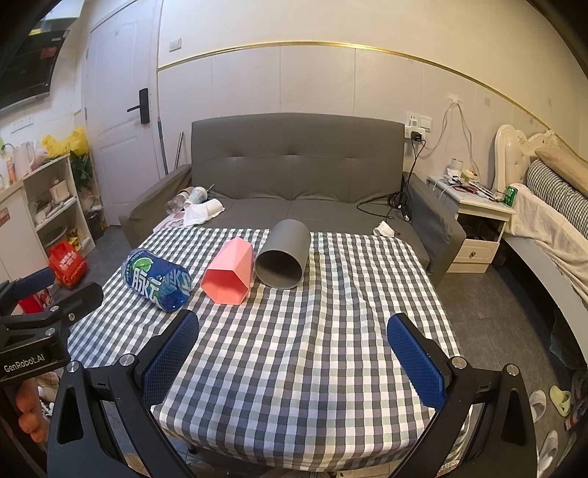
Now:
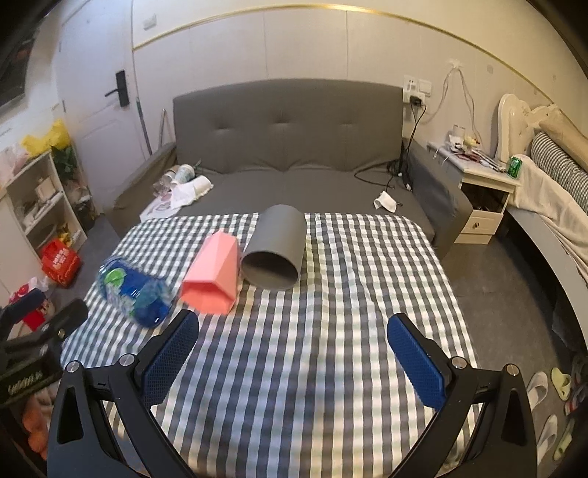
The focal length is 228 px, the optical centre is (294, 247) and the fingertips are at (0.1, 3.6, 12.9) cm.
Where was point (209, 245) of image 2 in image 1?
[228, 247]
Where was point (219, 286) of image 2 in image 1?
[237, 276]
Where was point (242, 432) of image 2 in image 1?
[240, 417]
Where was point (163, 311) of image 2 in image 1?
[181, 300]
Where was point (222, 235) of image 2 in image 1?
[239, 239]
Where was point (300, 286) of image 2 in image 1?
[302, 286]
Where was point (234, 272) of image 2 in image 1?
[249, 268]
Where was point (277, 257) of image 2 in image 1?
[287, 257]
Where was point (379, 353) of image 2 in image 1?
[369, 341]
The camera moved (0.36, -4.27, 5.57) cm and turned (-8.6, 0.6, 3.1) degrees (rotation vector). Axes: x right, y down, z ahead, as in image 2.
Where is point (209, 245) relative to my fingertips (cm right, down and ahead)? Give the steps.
Same point in image 1: (228, 247)
Lens distortion: small
With the camera's turn undone = (228, 247) rotated by (8.6, -0.6, -3.1) degrees = (224, 216)
Disparity in y = 216 - 245 = -29 px
Pixels from centre = 216 - 247 = -31 px
Depth = (focal length * move down - pixels from centre * move ahead) / disparity = (228 * (-4.27) - (-31) * 5.57) / (-29) = (-973.56 - (-172.67)) / (-29) = -800.89 / (-29) = 27.6 cm
Right of the camera ~ -10.8 cm
Down from the camera ~ -0.2 cm
Offset = (right, down, depth) - fingertips = (-10.8, -0.2, 27.6) - (0.1, 3.6, 12.9) = (-10.9, -3.8, 14.7) cm
Would closing now pinch that exact spot? no
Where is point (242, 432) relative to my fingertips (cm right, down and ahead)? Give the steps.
Same point in image 1: (240, 417)
Lens distortion: too large to triangulate
Depth ~ 15.4 cm
Right of the camera ~ -4.8 cm
Down from the camera ~ 17.2 cm
Offset = (right, down, depth) - fingertips = (-4.8, 17.2, 15.4) - (0.1, 3.6, 12.9) = (-4.9, 13.6, 2.5) cm
Would closing now pinch that exact spot? no
